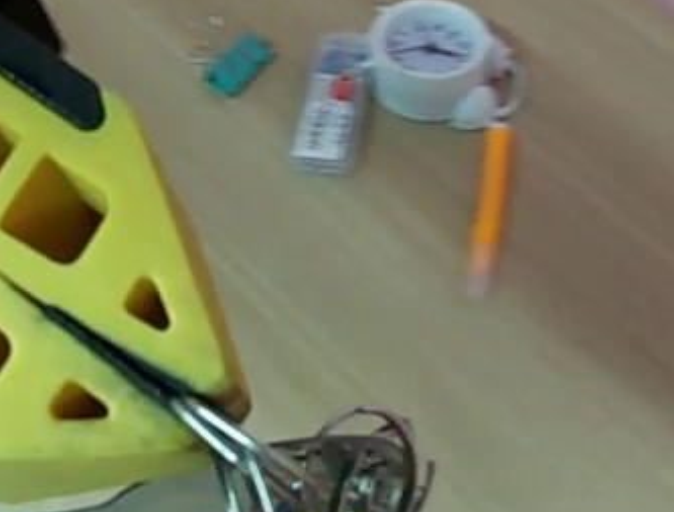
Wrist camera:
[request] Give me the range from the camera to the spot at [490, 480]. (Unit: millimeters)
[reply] The camera is 465 millimeters from the spot at [490, 480].
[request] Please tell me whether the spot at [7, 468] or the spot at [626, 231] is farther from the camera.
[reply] That's the spot at [626, 231].
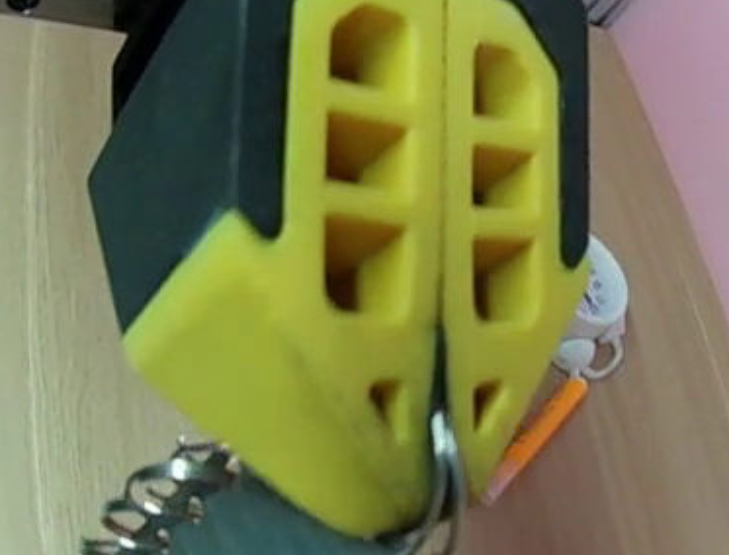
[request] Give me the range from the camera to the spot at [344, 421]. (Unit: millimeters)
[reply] The camera is 79 millimeters from the spot at [344, 421].
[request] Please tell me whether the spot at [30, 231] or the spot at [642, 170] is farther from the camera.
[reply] That's the spot at [642, 170].
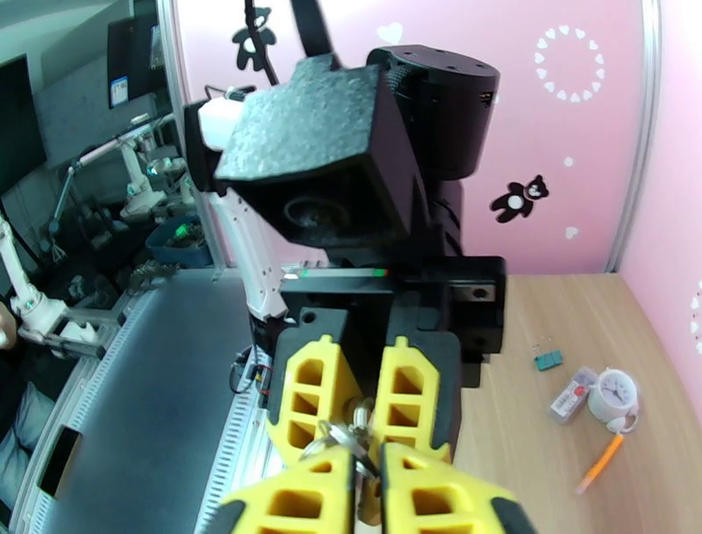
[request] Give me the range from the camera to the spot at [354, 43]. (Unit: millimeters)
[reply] The camera is 619 millimeters from the spot at [354, 43].
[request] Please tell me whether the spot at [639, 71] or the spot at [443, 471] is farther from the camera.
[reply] That's the spot at [639, 71].
